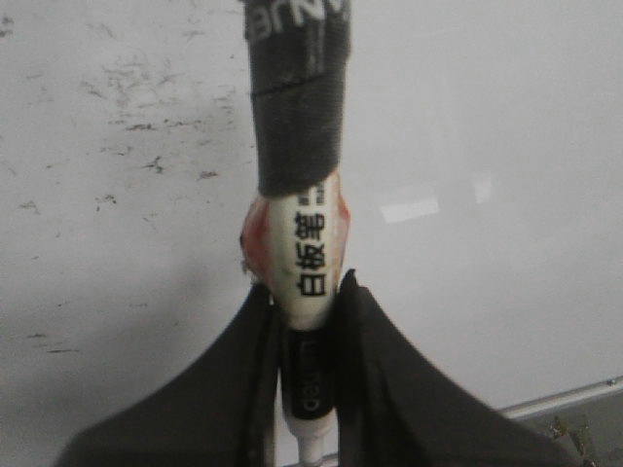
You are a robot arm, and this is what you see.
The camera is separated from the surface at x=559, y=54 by 19 centimetres.
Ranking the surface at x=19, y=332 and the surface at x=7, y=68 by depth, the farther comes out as the surface at x=19, y=332.
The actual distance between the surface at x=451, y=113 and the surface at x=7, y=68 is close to 16 centimetres.
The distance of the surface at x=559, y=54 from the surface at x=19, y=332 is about 26 centimetres.
